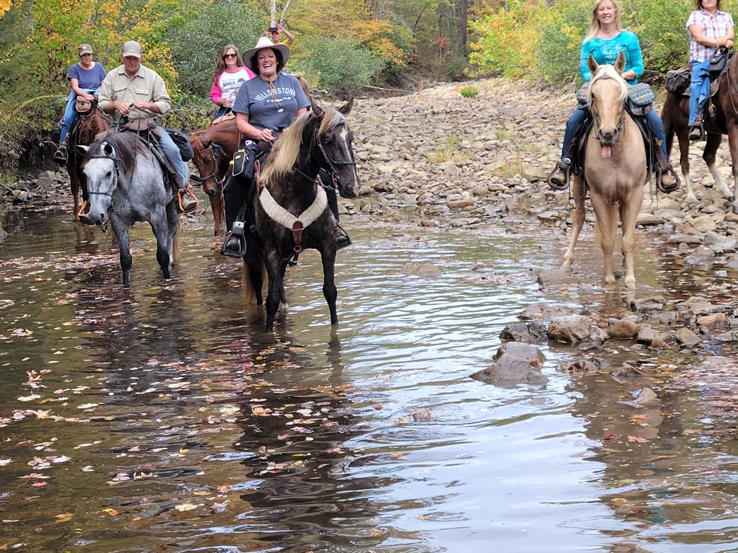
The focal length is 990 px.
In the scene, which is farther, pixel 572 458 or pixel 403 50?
pixel 403 50

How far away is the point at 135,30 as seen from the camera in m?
24.5

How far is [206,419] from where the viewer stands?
23.3 feet

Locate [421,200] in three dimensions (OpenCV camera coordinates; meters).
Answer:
(0.93, -1.37, 17.74)

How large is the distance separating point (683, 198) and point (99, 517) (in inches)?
476

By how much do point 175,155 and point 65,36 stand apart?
401 inches

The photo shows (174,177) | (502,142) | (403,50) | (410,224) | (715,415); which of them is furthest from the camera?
(403,50)

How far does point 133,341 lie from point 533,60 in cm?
3533

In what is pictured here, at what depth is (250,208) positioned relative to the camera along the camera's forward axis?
10.1 meters

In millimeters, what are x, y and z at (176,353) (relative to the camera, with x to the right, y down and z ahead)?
(-1737, 689, 9030)

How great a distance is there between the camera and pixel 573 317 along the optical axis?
8.81 metres

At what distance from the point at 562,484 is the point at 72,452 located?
3161mm

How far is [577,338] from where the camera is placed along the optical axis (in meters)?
8.25

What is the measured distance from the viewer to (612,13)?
10.3m

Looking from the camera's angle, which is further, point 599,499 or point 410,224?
point 410,224

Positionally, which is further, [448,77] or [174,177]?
[448,77]

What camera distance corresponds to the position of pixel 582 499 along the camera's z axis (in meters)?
5.29

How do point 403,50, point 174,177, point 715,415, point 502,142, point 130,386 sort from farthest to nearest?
point 403,50 → point 502,142 → point 174,177 → point 130,386 → point 715,415

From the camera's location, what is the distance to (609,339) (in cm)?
832

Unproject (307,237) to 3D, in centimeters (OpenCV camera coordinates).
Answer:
(-58, -38, 939)

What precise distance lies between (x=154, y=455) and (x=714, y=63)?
35.7 feet

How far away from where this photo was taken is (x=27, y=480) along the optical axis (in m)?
6.08

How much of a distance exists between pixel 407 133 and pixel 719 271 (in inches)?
798
